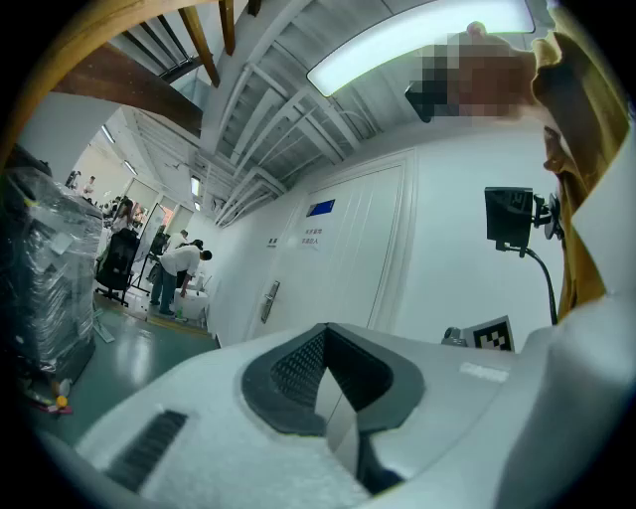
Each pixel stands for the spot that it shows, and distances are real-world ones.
d(the spot at pixel (333, 391), the spot at pixel (244, 231)): 273 cm
less depth (the spot at pixel (317, 158) vs the spot at pixel (221, 310)): The spot at pixel (317, 158)
depth at the spot at pixel (415, 196): 63 cm
farther target (the spot at pixel (244, 231), the spot at pixel (274, 258)): The spot at pixel (244, 231)
the spot at pixel (333, 391) range from camera: 47 cm
camera depth of the spot at pixel (378, 321): 54 cm
the spot at pixel (378, 321) ↔ the spot at pixel (415, 196) distance: 60 cm
